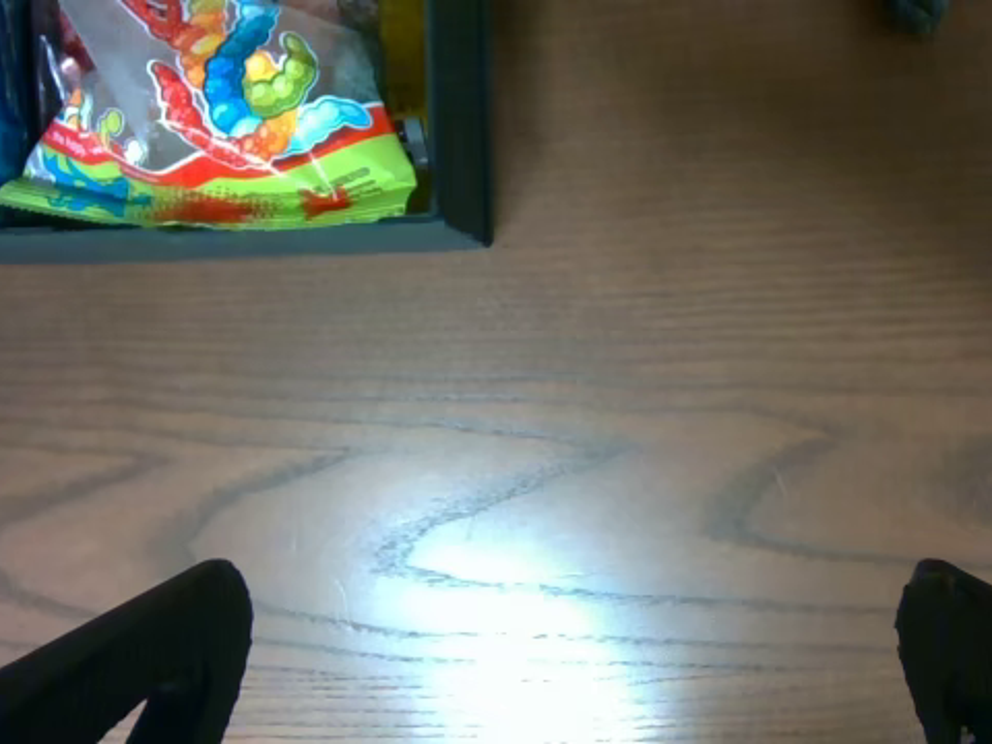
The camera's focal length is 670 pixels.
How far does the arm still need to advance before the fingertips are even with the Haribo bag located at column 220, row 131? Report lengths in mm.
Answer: It's 114 millimetres.
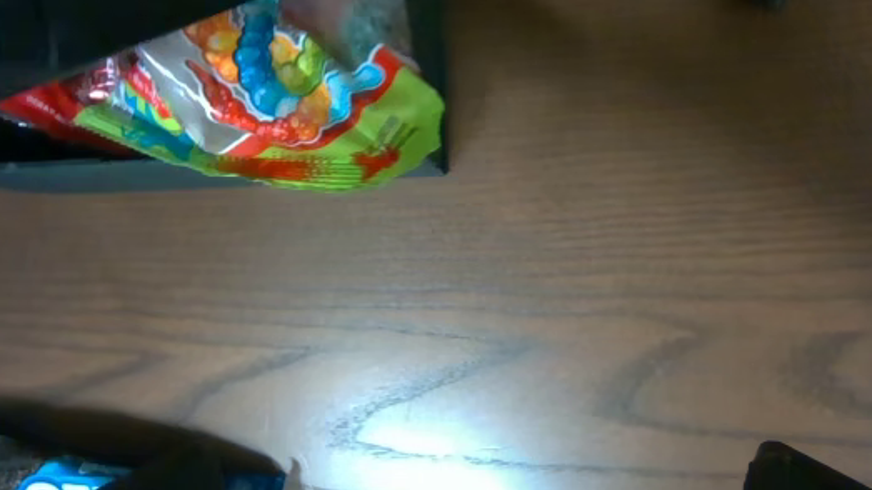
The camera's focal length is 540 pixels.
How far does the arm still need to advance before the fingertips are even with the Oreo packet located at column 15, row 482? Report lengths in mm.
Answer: It's 119 millimetres.
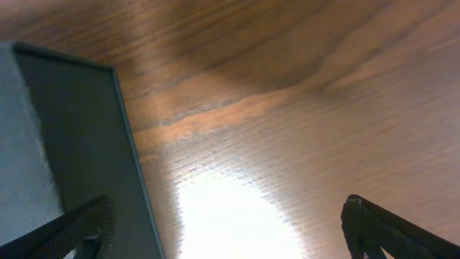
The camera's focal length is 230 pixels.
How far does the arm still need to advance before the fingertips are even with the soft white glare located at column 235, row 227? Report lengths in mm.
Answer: It's 68 millimetres.
